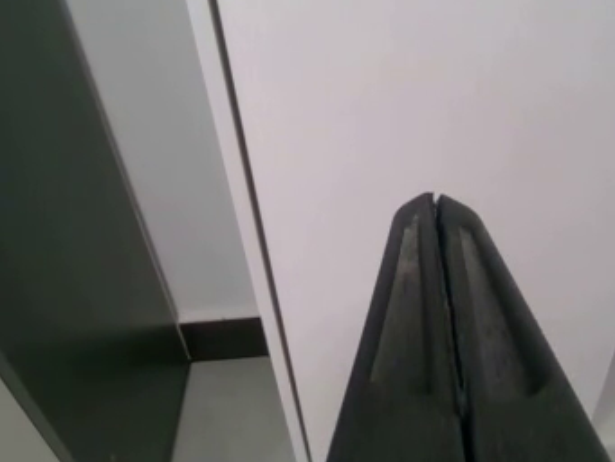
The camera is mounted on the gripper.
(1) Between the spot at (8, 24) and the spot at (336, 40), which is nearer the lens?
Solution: The spot at (336, 40) is nearer.
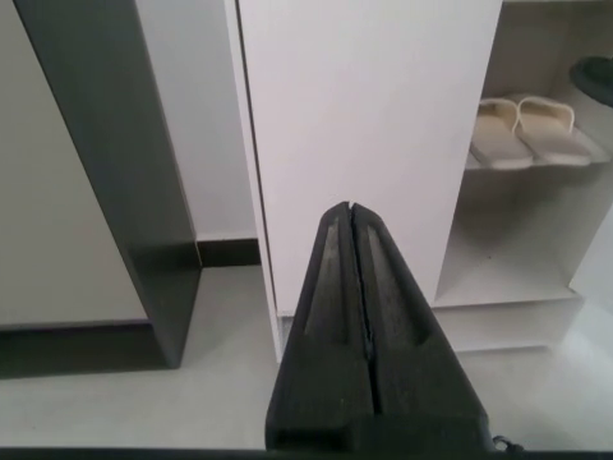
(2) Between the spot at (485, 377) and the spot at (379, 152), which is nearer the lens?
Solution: The spot at (379, 152) is nearer.
